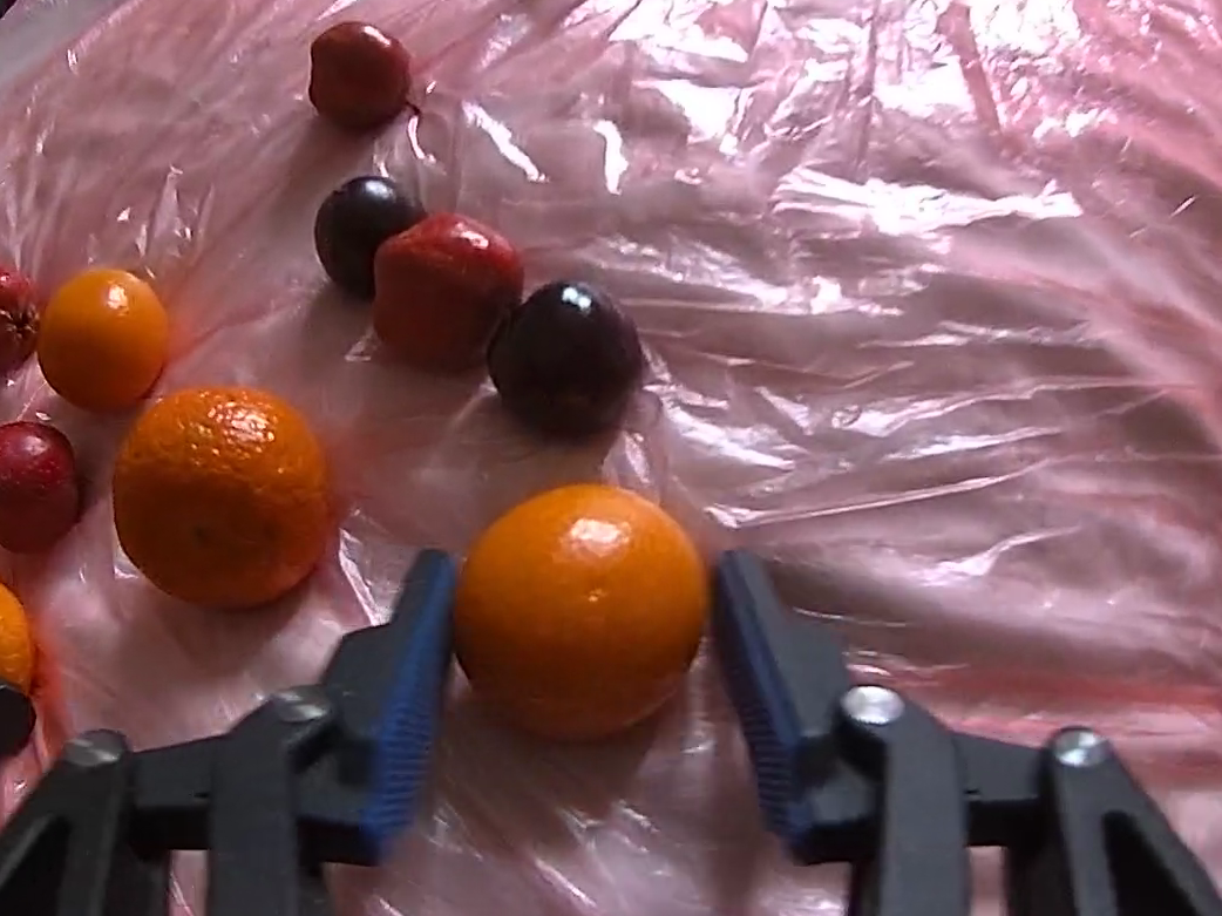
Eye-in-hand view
Prompt: To grasp the dark purple-black fruit at <562, 358>, what opening width is needed? A rough figure will do. Say it as you would aloud.
Response: Three centimetres

Prompt: Find the depth of the dark purple-black fruit at <562, 358>. A rough figure will do. Say it as you would aloud.
Response: Thirteen centimetres

Prompt: depth from camera for the pink plastic sheet at <999, 225>
A rough figure will do. Say it as you would aloud.
Response: Fifteen centimetres

